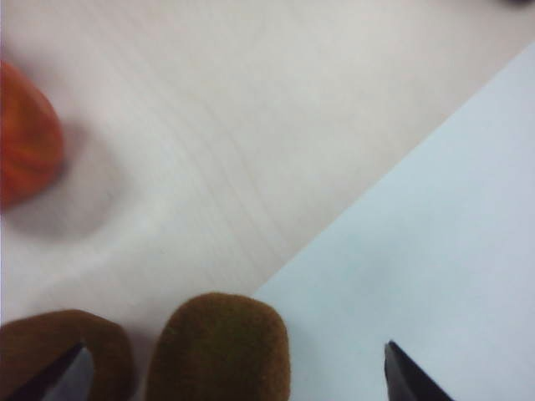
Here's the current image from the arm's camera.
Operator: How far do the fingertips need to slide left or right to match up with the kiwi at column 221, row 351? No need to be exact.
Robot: 1 cm left.
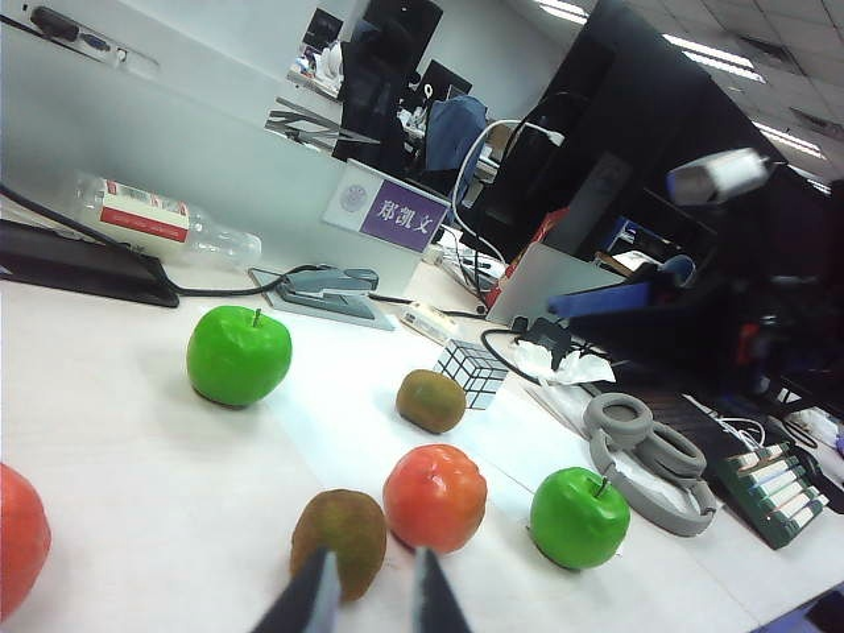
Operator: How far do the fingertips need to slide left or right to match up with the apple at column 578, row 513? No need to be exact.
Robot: 13 cm right.
